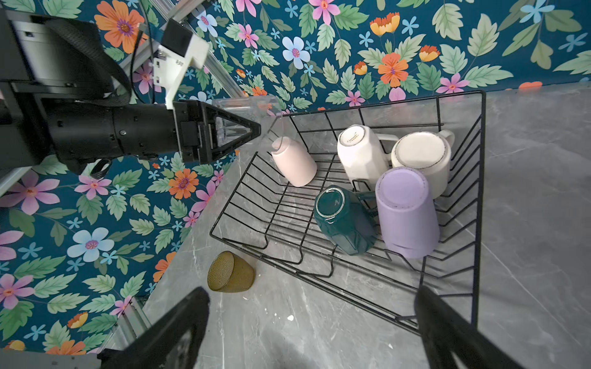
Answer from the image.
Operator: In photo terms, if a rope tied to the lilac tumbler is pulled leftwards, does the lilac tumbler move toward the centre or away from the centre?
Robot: Toward the centre.
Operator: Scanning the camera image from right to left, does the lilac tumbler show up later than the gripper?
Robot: No.
